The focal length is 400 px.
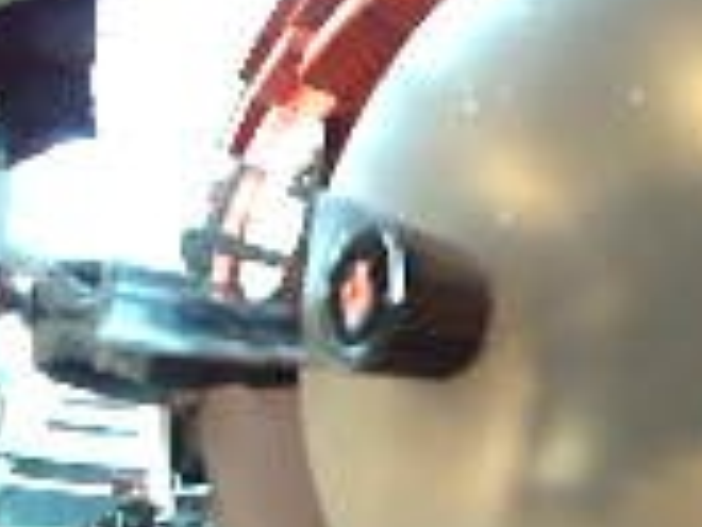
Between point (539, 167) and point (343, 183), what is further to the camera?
point (343, 183)

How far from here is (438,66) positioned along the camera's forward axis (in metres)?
0.471

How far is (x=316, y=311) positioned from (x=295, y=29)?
2.555 meters

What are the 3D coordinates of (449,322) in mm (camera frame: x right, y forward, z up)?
(67, 276, -41)

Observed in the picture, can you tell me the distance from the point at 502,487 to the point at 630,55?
344 mm

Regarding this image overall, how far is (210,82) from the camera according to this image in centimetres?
489.0

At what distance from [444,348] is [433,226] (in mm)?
145

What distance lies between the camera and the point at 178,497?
4468mm

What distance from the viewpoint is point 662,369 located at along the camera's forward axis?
0.549ft

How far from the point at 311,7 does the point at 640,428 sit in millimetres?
4948

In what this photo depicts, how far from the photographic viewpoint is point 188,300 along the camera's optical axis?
0.212m

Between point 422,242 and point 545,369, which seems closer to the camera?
point 545,369

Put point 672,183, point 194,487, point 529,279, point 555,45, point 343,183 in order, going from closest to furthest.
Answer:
point 672,183, point 529,279, point 555,45, point 343,183, point 194,487

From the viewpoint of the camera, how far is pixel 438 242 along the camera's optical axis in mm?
306

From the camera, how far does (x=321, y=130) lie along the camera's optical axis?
186.5 centimetres

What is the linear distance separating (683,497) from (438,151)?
0.379m

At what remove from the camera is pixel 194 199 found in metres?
0.218

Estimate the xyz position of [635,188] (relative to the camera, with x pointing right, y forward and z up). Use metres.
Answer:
(0.176, 0.209, 0.054)

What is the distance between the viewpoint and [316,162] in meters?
1.772

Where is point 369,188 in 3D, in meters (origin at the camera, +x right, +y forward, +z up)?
(0.021, 0.524, 0.095)

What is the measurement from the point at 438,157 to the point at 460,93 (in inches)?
3.06

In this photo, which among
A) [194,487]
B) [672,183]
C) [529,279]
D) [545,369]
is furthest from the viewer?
[194,487]

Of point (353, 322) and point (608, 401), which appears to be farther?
point (353, 322)
